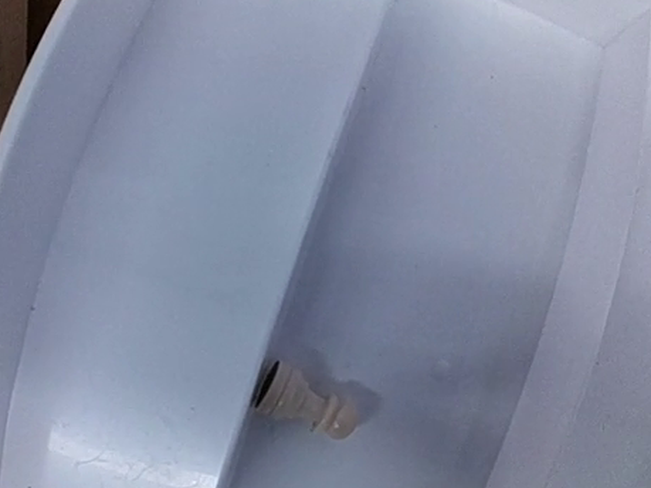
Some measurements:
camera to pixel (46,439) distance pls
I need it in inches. It's about 5.2 in away.
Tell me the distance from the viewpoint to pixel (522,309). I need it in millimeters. Approximately 141 mm.
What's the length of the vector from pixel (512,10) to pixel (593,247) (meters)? Around 0.088 m, point to point.
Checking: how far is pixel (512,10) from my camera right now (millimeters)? It's about 150 mm away.
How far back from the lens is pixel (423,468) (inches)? It's 5.3 in away.
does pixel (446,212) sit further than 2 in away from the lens yes
